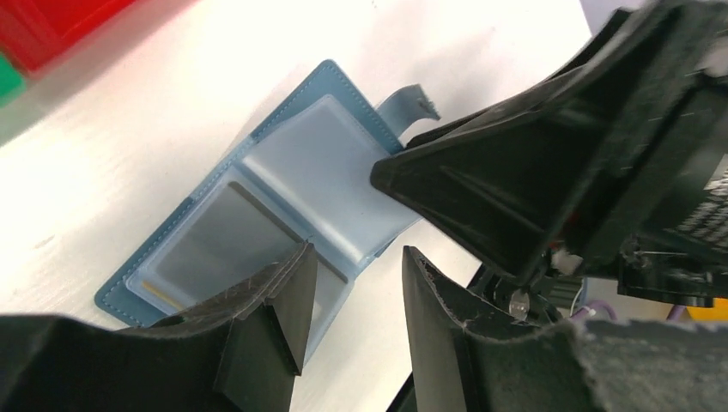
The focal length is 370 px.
1. What's the distance from my viewpoint to the spot at pixel (257,279), in centimetres? A rough figure will do.
about 10 cm
2. What's the distance from my viewpoint to the spot at pixel (682,166), in centimetres? A rough figure will do.
about 12 cm
3. At what distance from the camera does the spot at pixel (656,120) appear, in centimetres? A rough figure will do.
about 11 cm
